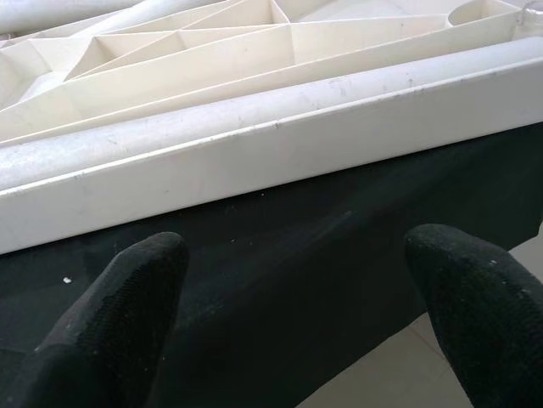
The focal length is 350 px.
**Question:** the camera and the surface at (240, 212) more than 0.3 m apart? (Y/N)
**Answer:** N.

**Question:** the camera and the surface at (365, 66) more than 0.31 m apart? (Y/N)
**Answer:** N.

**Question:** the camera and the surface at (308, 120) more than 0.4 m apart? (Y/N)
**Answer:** N.

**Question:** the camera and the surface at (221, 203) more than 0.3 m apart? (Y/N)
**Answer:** N.

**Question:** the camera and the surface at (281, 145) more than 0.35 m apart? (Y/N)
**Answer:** N.

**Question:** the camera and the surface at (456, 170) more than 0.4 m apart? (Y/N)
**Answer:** N.

